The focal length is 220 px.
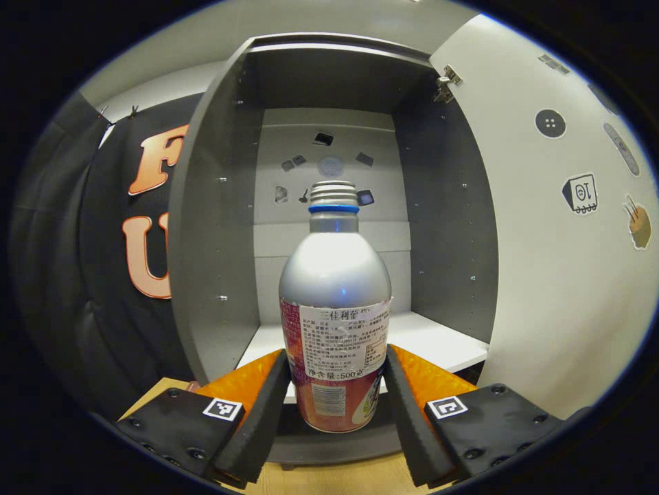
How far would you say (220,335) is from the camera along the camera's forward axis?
0.719ft

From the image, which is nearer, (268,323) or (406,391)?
(406,391)

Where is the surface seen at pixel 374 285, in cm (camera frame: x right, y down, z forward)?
(2.1, 2.1, 10.1)

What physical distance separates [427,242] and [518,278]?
0.243 metres

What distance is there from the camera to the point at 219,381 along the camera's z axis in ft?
0.284

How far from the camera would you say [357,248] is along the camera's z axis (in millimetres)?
106

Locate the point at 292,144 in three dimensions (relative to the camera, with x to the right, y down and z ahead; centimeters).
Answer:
(-9.6, -30.1, 50.5)

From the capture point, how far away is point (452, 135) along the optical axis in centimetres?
29.7

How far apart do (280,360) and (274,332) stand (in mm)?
308

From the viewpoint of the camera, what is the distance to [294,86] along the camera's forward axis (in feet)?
1.320

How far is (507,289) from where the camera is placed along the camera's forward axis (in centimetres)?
20.6

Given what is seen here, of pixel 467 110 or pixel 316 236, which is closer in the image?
pixel 316 236

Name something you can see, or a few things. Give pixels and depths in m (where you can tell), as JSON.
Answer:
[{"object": "bottle", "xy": [335, 309], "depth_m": 0.093}, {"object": "cabinet door", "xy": [556, 275]}]

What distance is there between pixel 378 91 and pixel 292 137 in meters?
0.274

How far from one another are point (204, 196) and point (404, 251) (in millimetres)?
434

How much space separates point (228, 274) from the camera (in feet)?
0.945

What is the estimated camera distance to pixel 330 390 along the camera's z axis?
0.099 meters

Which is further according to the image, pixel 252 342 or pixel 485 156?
pixel 252 342
